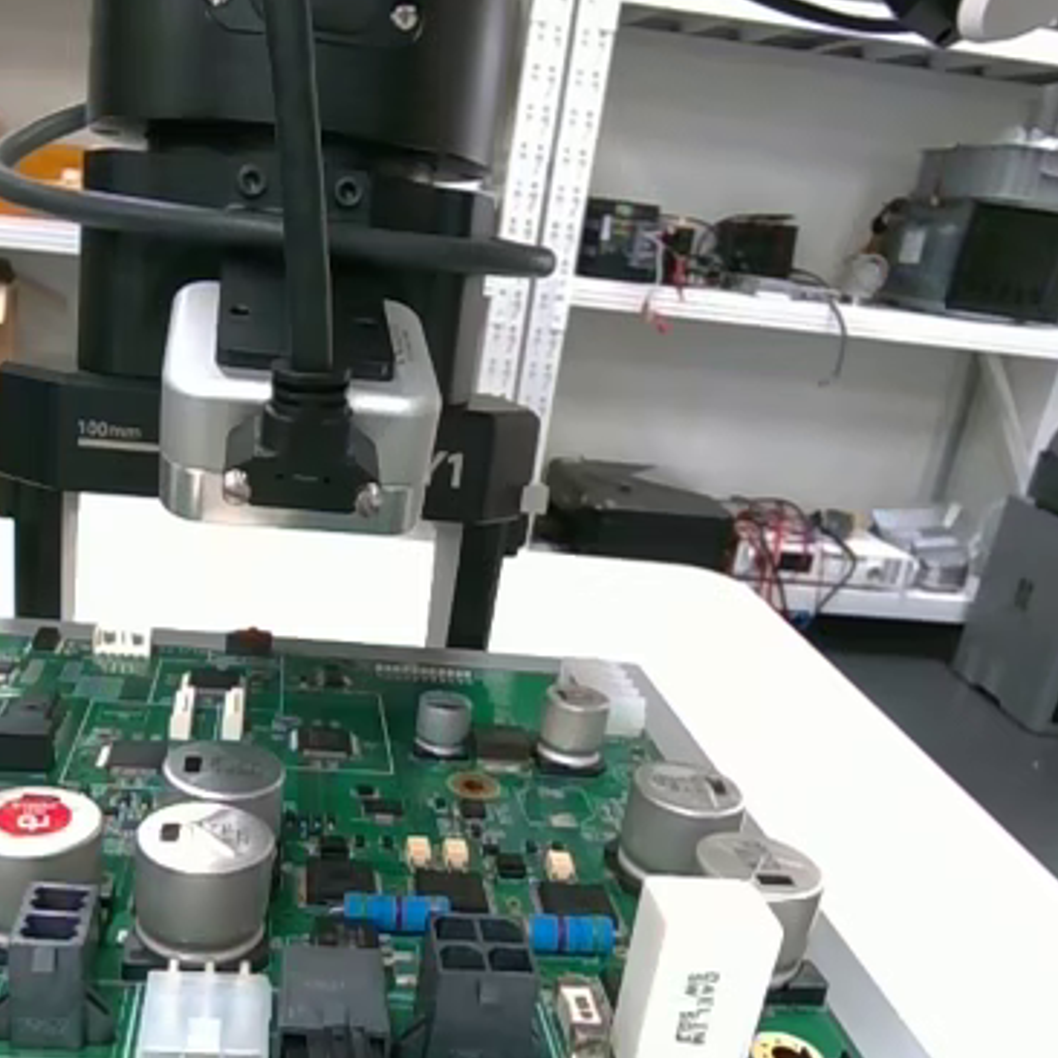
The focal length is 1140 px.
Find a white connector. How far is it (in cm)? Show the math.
Position in the image: (209, 1044)
Edges: (136, 1041), (269, 1046)
Span in the image = sqrt((269 - 136)**2 + (1046 - 1041)**2) = 133 px
Physical span ~ 1.5 cm
Distance from the camera = focal length * physical span / span in the image = 1140 * 1.5 / 133 = 12.9 cm
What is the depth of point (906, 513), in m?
2.734
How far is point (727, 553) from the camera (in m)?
2.472
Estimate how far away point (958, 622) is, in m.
2.594
